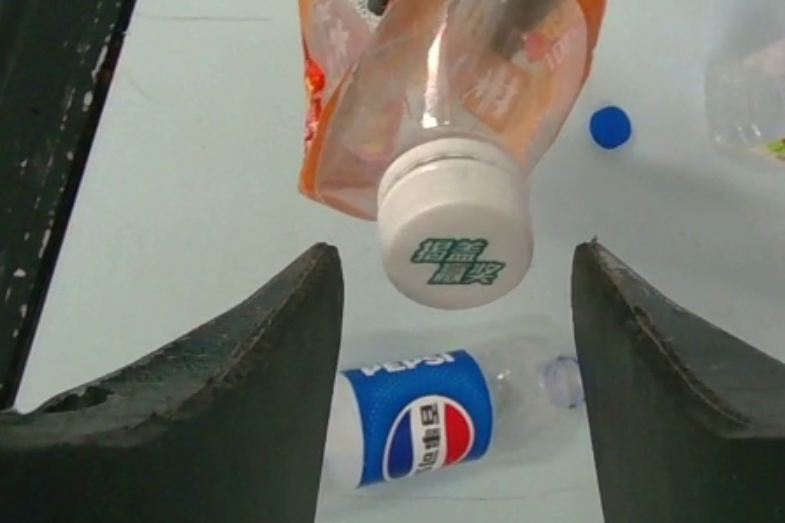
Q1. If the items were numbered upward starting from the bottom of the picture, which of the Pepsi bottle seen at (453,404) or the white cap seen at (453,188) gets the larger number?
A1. the white cap

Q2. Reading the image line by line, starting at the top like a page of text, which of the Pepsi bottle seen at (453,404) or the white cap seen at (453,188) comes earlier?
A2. the white cap

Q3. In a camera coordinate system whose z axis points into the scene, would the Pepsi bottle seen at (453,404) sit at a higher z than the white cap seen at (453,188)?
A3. yes

